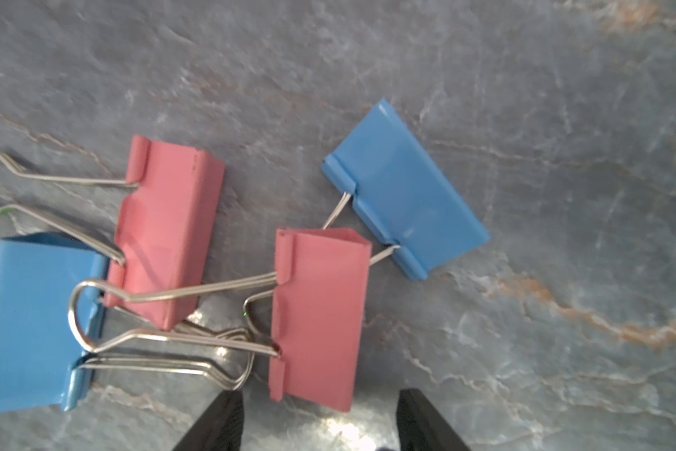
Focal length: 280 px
Relative to the jaws and in their own frame, the pink clip at (321, 258) is 2 millimetres right, 49 millimetres up and 7 millimetres forward.
Projected onto the approach axis, the distance from the fingertips to the blue clip at (410, 205) comes to 24 millimetres.
You point straight at the blue clip at (410, 205) after moving 31 millimetres right and 58 millimetres up.
